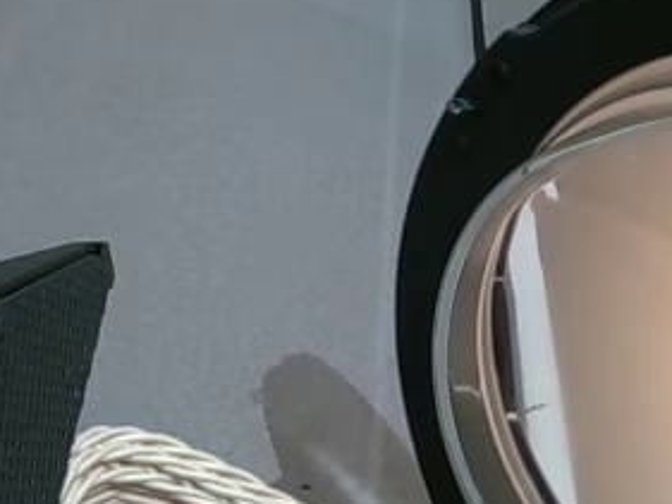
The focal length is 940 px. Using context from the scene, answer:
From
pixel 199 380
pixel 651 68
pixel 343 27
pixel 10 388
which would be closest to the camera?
pixel 10 388

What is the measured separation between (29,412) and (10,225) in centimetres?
76.0

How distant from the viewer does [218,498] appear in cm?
30.8

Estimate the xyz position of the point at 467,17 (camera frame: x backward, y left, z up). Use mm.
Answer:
(-1514, -217, 382)

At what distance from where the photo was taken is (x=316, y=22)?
51.02 inches

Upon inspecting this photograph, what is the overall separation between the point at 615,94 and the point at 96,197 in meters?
0.56

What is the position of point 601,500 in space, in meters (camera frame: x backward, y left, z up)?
(-0.424, -0.120, -0.111)

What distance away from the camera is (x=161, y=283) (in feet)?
2.77

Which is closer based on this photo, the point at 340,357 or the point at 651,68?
the point at 651,68

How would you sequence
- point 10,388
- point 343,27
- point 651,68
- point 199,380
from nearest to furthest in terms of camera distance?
point 10,388
point 651,68
point 199,380
point 343,27

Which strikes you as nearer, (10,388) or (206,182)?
(10,388)

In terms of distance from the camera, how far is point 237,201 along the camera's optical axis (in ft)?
3.15

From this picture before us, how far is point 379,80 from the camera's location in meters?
1.25

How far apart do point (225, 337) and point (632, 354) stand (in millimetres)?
472

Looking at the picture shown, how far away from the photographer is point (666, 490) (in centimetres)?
40.7

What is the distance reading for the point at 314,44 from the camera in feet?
4.09

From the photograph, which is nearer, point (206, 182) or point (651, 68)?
point (651, 68)

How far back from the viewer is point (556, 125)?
482 mm

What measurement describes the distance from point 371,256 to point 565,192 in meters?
0.55

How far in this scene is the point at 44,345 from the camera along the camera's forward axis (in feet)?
0.33

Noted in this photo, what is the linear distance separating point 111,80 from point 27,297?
95.2 centimetres

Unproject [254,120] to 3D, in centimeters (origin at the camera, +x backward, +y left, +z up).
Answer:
(-106.9, 8.9, 14.9)

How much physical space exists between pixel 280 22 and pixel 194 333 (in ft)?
1.88
